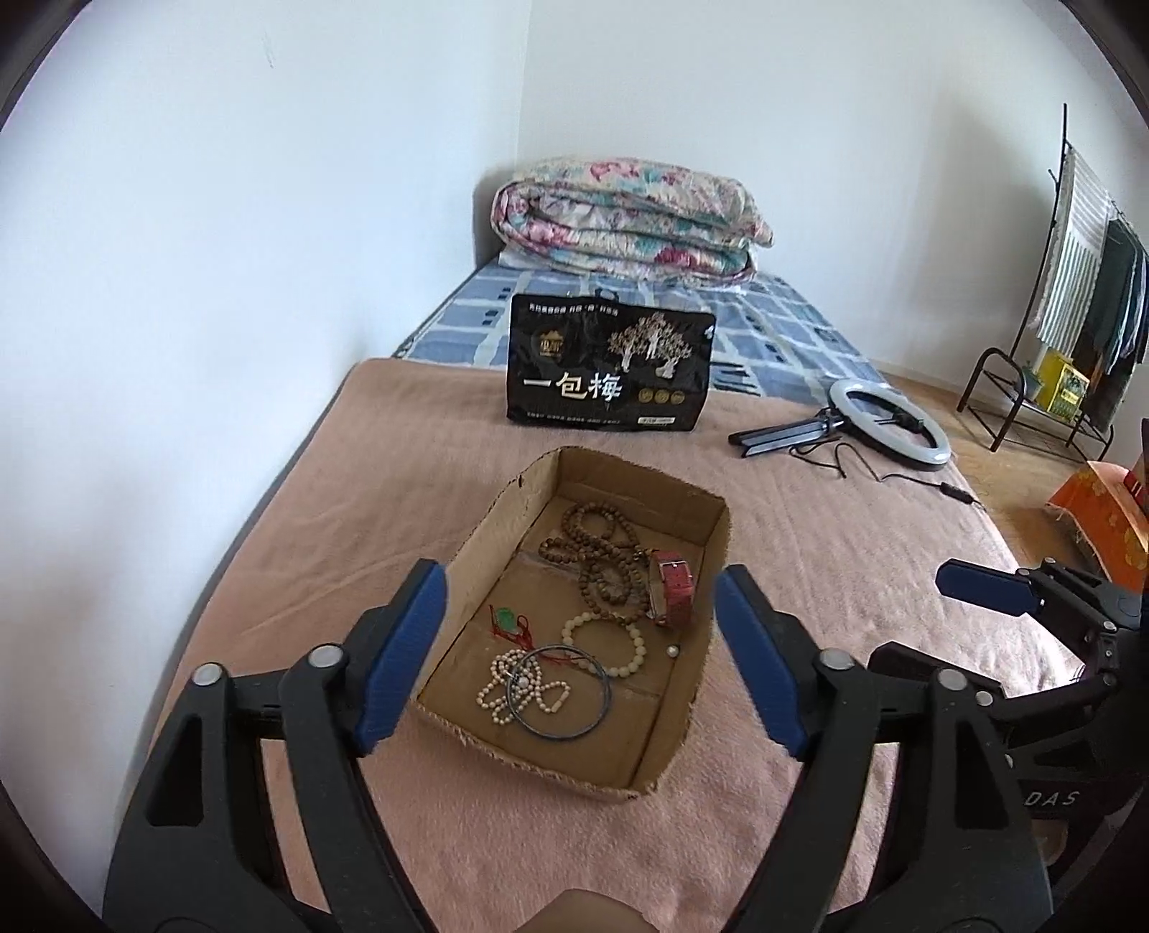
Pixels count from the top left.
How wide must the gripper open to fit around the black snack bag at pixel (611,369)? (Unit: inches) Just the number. 6.0
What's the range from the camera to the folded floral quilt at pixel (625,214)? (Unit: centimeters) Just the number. 100.9
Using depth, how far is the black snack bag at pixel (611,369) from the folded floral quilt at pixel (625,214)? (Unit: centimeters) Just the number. 73.0
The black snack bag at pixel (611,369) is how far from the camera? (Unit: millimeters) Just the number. 495
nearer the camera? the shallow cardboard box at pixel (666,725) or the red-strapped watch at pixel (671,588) shallow cardboard box
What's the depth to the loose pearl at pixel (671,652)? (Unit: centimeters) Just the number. 30.3
